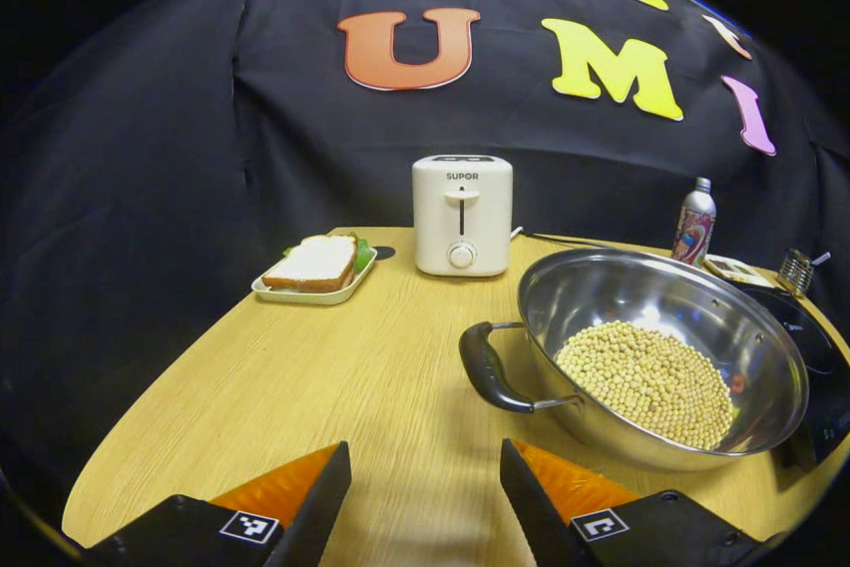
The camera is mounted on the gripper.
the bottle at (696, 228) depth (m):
0.337
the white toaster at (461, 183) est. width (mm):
105
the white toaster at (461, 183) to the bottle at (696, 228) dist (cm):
36.8
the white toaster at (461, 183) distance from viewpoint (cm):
30.0
